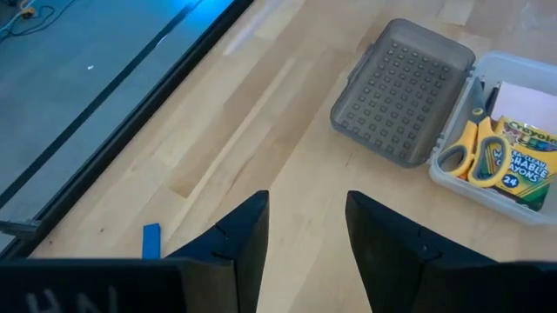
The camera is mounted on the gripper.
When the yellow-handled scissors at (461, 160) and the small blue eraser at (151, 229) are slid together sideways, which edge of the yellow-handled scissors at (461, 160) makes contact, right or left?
Left
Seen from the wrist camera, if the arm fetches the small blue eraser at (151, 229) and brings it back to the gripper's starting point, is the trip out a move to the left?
Yes
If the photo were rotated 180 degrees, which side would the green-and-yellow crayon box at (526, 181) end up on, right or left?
Left
